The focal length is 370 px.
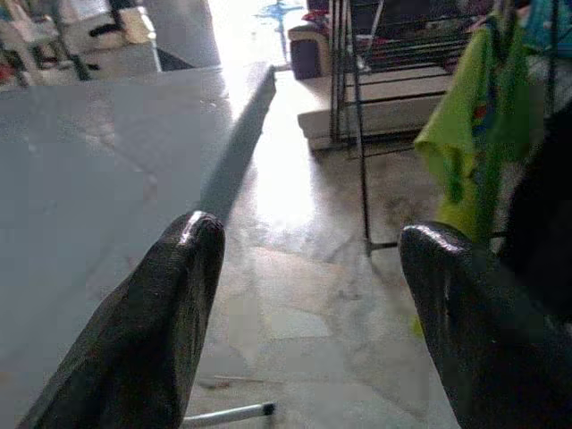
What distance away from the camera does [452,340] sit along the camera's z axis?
2.90 inches

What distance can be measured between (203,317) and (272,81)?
17.28 inches

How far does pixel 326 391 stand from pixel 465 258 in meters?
0.904

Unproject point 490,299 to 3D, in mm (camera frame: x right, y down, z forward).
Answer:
(35, 15, 62)

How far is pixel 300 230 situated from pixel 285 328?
45.6cm

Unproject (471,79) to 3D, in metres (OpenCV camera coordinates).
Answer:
(0.224, -0.166, 0.441)

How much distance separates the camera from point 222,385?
90.8cm

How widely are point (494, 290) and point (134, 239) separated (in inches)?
7.40

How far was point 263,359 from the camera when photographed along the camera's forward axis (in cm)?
95.5

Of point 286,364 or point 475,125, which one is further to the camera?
point 286,364

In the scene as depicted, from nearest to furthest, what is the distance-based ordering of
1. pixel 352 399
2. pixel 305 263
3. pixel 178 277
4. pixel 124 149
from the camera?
pixel 178 277 < pixel 124 149 < pixel 352 399 < pixel 305 263

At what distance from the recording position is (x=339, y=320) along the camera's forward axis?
103.3 cm

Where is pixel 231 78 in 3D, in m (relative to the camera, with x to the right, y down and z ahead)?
(-0.073, -0.172, 0.456)

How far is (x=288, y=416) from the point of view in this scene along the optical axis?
0.833 meters

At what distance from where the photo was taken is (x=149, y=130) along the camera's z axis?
0.341m

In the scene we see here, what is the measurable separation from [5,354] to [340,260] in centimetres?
113.6

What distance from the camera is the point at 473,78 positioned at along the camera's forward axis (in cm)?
44.3

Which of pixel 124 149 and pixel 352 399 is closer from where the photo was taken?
pixel 124 149

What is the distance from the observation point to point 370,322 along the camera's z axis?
1.016 metres

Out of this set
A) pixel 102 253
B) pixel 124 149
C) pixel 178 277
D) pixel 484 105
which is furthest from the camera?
pixel 484 105

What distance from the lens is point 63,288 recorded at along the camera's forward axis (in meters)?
0.171

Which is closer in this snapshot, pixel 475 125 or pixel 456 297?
pixel 456 297

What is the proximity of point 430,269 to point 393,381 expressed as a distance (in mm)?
910
